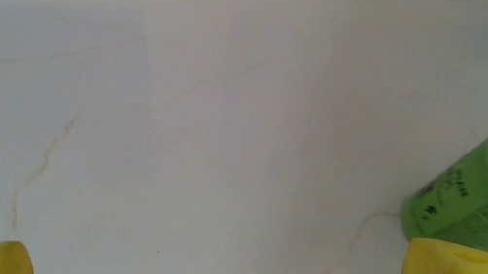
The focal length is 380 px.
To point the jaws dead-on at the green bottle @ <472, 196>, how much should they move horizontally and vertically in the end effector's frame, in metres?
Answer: right: 0.13 metres / down: 0.04 metres
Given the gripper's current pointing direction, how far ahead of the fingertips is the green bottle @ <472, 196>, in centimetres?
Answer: about 8 centimetres
